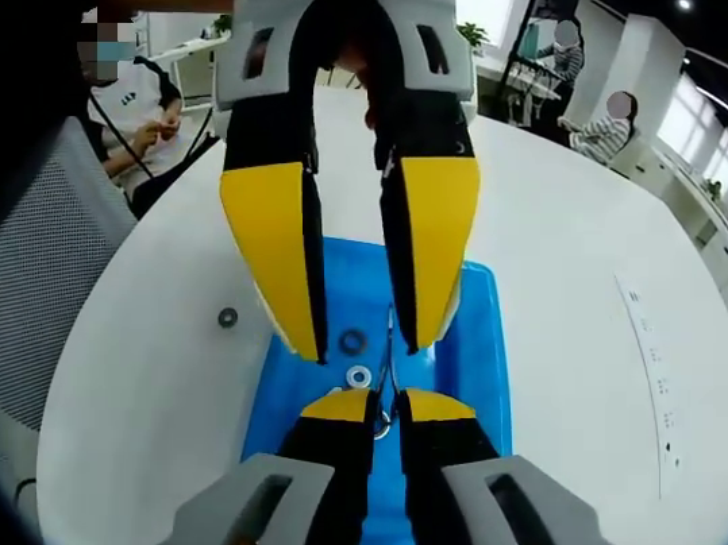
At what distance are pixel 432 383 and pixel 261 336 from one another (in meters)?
0.12

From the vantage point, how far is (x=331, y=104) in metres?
0.47

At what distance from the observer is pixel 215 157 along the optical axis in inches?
12.92

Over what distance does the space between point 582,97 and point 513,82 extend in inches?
99.09

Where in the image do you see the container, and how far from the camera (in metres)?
(477, 339), 0.166 metres

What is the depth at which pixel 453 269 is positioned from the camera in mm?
67

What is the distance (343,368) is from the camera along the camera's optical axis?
7.02 inches

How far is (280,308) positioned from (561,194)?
468mm

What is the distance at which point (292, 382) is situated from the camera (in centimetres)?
15.9

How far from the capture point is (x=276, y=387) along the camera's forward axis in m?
0.13

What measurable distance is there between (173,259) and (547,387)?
0.33 meters

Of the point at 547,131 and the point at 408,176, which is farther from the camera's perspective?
the point at 547,131

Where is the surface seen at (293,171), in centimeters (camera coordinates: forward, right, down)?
(6.4, -1.7, -2.4)

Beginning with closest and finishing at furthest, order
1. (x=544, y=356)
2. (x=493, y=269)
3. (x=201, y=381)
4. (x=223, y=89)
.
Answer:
(x=223, y=89) < (x=201, y=381) < (x=544, y=356) < (x=493, y=269)

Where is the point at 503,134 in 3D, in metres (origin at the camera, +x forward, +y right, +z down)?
(0.496, 0.286, -0.291)

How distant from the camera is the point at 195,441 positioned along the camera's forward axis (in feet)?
0.44

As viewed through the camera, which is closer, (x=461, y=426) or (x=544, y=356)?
(x=461, y=426)

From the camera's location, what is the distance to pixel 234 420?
0.15 meters
